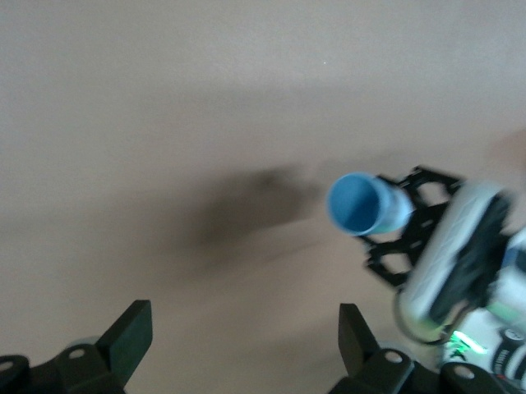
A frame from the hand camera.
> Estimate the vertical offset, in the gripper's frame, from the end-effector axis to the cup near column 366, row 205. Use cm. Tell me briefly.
Nudge it 4.0 centimeters up.
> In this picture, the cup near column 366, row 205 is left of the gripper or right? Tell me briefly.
Easy: right.
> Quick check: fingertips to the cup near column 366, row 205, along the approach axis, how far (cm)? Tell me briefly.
Roughly 19.4 centimeters.
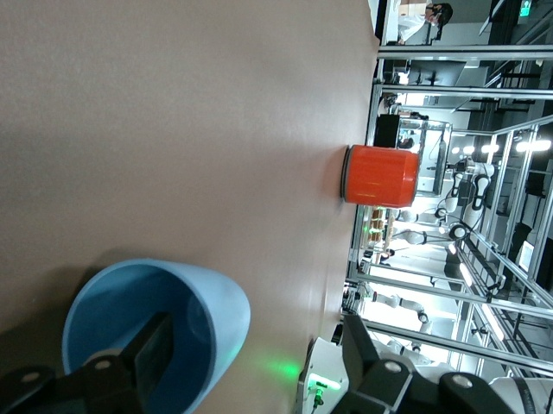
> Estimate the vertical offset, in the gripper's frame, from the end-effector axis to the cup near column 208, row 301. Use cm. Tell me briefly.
Nudge it 2.2 centimeters up.
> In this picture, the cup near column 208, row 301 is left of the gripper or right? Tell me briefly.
Easy: left.
